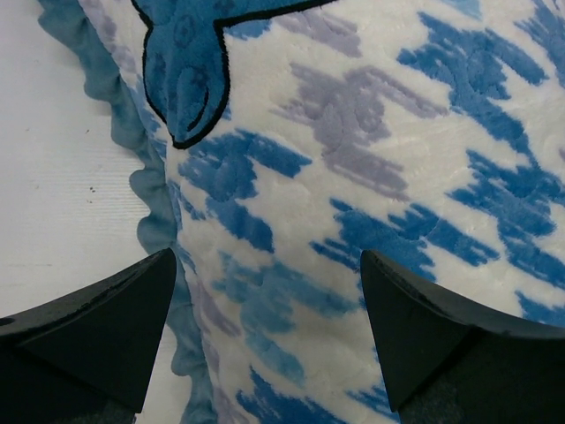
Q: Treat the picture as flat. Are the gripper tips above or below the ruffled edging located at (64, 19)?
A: below
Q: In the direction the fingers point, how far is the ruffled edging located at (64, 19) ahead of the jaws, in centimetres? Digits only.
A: 21.0
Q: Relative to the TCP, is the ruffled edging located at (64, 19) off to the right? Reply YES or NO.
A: NO
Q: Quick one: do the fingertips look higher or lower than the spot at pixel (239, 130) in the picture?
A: lower
